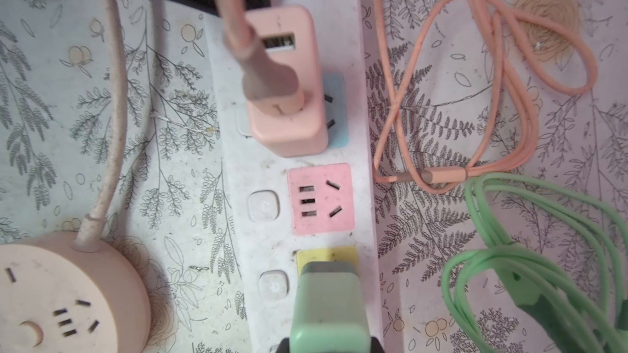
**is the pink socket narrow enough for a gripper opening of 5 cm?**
yep

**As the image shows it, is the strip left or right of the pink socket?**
left

